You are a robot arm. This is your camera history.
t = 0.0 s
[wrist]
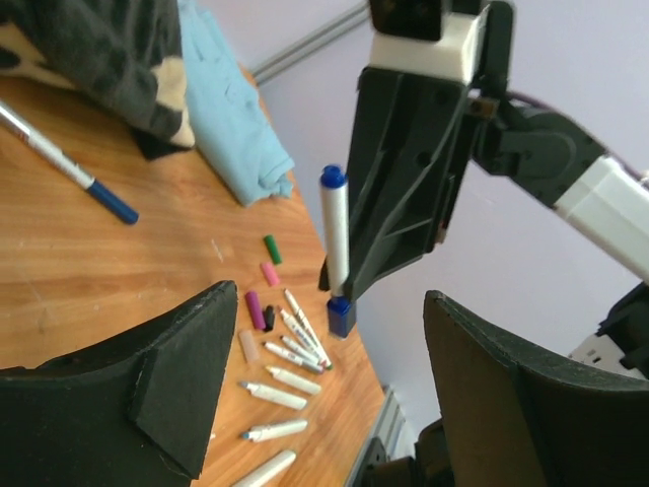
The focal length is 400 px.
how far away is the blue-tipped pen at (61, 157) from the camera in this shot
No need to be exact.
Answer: 267 millimetres
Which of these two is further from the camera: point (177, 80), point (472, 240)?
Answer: point (472, 240)
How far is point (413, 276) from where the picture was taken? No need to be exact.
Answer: 794 millimetres
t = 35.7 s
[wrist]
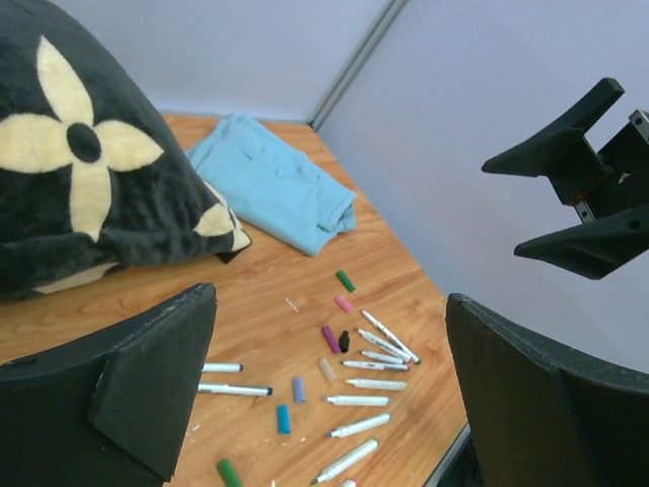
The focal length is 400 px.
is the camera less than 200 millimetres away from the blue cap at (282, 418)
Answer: nope
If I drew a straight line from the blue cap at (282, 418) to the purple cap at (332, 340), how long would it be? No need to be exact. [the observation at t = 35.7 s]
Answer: 146 millimetres
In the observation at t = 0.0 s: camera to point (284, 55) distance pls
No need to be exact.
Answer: 854 millimetres
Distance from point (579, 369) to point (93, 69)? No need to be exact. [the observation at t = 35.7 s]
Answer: 447 millimetres
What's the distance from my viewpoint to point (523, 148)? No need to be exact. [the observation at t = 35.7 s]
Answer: 358 millimetres
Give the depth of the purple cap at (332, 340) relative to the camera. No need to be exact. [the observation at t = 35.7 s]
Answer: 571 millimetres
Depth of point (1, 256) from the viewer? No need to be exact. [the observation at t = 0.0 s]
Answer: 214 millimetres
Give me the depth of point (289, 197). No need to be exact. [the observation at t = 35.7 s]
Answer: 693 millimetres
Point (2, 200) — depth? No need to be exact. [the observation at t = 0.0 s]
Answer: 227 millimetres
